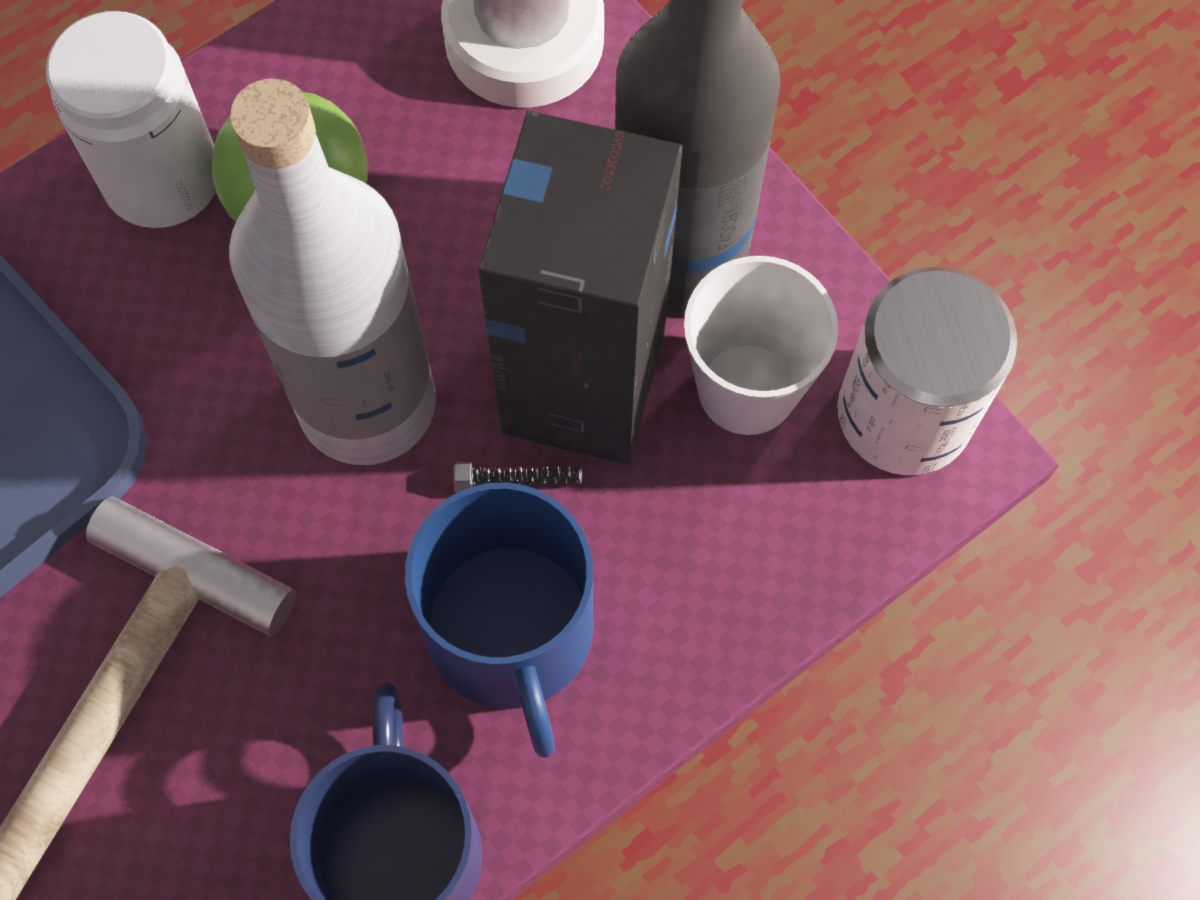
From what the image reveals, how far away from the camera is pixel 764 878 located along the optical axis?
5.705ft

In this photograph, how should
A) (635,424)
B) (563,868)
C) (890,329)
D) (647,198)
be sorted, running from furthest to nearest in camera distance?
(563,868) → (635,424) → (890,329) → (647,198)

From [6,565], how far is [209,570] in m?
0.109

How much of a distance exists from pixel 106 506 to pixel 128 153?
0.599 ft

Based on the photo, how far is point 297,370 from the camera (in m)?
0.825

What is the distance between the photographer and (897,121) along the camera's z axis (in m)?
2.028

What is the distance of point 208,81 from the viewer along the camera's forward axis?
1023 millimetres

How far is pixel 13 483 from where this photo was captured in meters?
0.936

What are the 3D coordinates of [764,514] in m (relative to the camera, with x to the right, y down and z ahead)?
(0.088, 0.034, 0.934)

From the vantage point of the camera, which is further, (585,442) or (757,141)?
(585,442)

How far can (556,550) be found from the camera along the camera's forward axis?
89.6 cm

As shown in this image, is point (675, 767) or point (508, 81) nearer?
point (675, 767)

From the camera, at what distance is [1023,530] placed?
1.862 m

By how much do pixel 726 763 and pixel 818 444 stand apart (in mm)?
889

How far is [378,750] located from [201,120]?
0.363 metres

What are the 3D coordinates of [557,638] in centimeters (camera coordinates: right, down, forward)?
(-2.0, 8.6, 80.5)

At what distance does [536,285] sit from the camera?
0.755m

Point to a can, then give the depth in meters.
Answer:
(925,369), 0.844 meters
